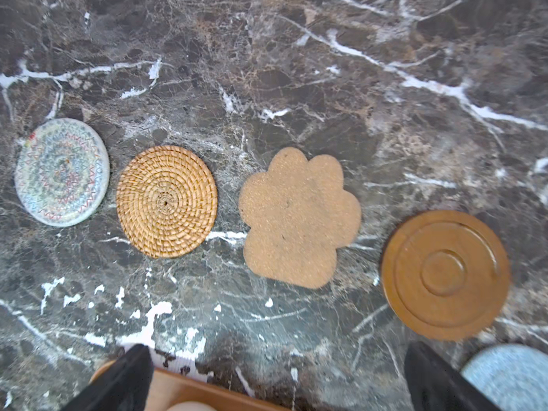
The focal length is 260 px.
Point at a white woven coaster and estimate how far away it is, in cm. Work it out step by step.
Position in the image: (62, 171)
Endpoints: (48, 224), (77, 120)
Span in the image = √((77 − 48)² + (224 − 120)²) = 108 px
True span ≈ 10.7 cm
Distance from the camera = focal length × true span / span in the image = 260 × 10.7 / 108 = 25.8 cm
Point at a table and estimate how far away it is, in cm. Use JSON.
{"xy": [310, 53], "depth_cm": 26.0}
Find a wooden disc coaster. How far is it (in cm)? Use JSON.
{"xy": [444, 274], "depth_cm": 23.9}
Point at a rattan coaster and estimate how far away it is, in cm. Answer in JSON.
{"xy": [167, 201], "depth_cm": 26.8}
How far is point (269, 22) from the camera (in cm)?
26.5
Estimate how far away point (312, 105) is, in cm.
25.9
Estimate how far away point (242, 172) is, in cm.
26.5
